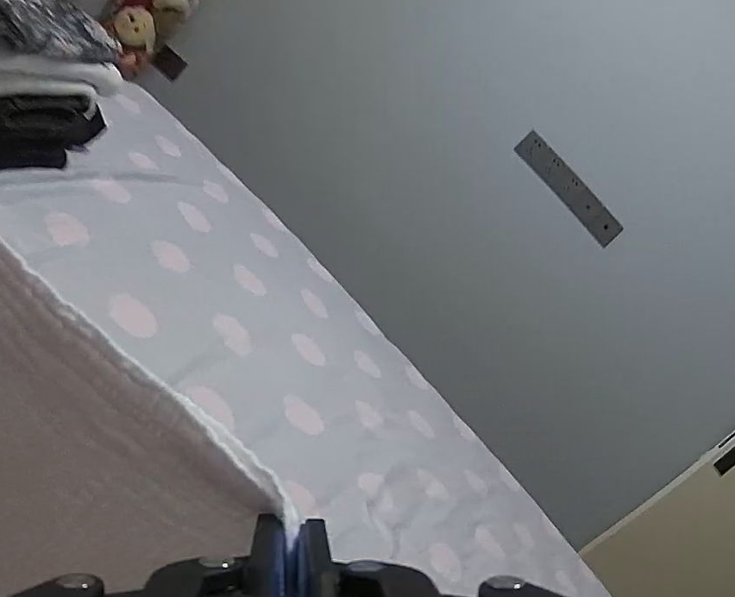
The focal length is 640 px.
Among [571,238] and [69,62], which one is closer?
[69,62]

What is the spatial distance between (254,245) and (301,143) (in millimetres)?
1010

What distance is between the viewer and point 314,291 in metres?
1.246

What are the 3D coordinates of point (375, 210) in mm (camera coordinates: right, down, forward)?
(28, -280, 2069)

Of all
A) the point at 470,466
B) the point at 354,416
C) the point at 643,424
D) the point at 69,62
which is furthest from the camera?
the point at 643,424

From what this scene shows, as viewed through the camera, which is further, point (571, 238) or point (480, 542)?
point (571, 238)

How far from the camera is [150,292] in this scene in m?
0.801

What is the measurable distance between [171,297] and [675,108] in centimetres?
170.9

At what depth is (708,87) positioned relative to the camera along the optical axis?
70.69 inches

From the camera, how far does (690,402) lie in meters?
1.866

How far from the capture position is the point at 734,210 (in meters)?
1.800

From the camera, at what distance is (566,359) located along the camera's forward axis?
1.971 m

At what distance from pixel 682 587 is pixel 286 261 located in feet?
5.612

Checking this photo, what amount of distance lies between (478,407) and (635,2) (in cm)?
143.2

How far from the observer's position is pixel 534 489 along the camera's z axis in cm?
200.7

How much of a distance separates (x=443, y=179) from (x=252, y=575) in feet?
6.512

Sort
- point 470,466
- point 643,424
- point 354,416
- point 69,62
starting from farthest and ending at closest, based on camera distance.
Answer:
point 643,424 → point 470,466 → point 354,416 → point 69,62

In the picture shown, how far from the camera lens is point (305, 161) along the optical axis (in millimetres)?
2103

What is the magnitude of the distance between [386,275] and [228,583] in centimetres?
198.9

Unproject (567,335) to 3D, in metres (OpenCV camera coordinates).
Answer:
(0.626, 0.102, 1.967)

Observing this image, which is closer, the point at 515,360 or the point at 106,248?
the point at 106,248

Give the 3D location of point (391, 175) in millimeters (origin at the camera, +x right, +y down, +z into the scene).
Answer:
(79, -393, 2051)

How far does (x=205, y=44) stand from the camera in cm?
214.3
